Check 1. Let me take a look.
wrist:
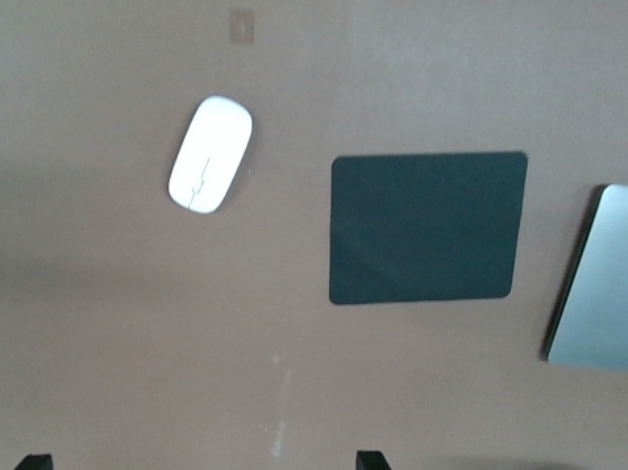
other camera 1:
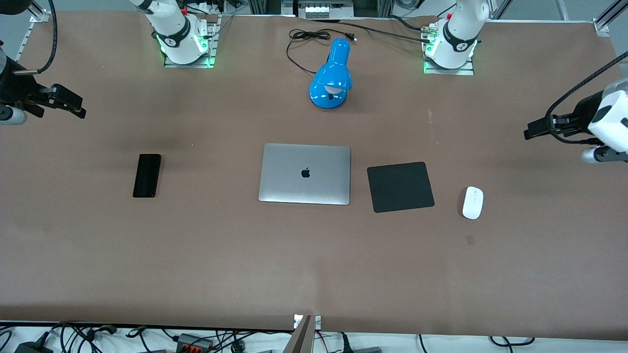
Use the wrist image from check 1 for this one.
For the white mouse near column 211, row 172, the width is 0.059 metres.
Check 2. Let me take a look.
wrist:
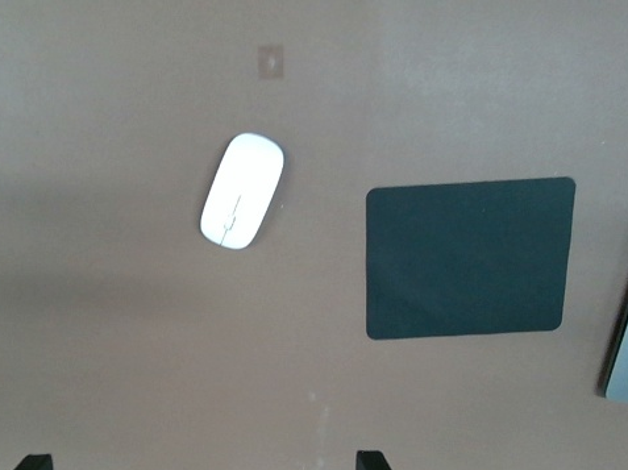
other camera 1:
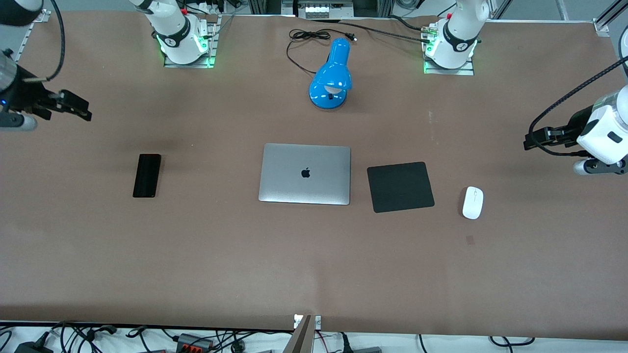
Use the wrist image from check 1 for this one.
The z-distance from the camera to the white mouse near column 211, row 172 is 0.510 metres.
